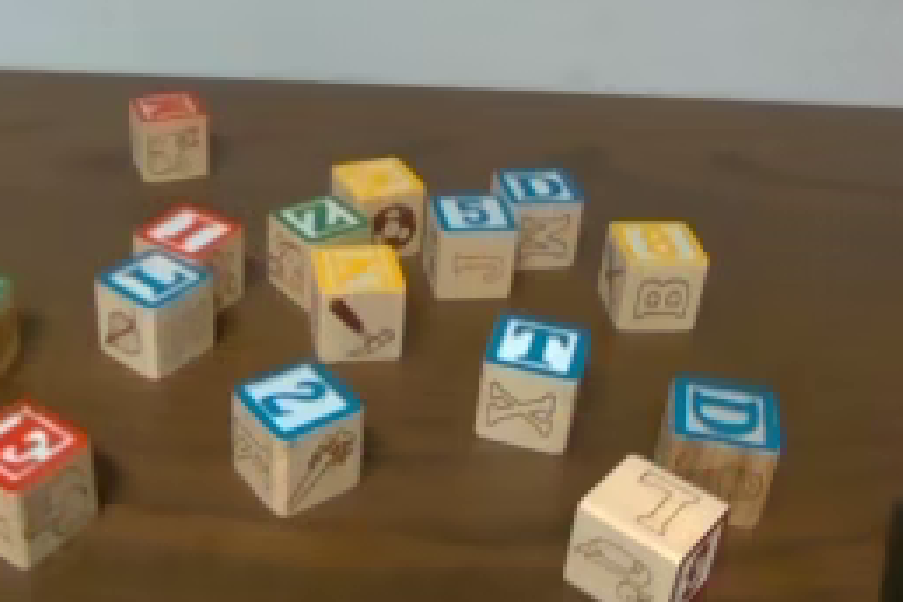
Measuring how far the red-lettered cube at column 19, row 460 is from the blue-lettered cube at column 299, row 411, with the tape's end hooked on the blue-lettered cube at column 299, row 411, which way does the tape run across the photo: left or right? Left.
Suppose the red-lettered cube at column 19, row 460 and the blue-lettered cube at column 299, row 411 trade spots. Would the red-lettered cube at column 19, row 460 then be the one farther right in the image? Yes.
